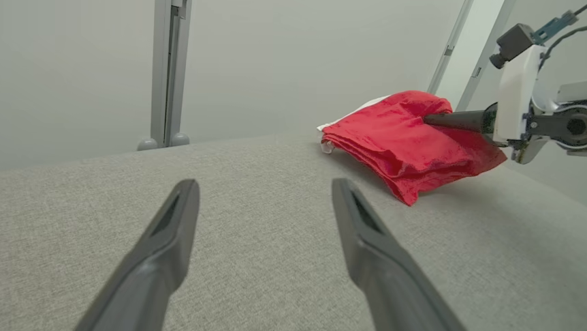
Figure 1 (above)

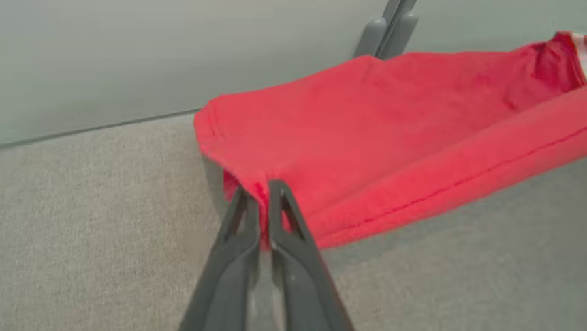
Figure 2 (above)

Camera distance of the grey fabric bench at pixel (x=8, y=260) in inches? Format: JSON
{"value_in": 6.6}
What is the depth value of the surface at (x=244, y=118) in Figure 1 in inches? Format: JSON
{"value_in": 31.3}
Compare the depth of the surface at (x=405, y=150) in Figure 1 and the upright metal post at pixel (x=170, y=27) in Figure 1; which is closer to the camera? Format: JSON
{"value": "surface at (x=405, y=150) in Figure 1"}
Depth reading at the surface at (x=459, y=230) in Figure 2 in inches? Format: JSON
{"value_in": 8.5}
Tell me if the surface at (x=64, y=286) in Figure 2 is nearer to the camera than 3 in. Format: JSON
{"value": false}
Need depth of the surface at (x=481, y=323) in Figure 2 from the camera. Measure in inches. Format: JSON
{"value_in": 7.6}
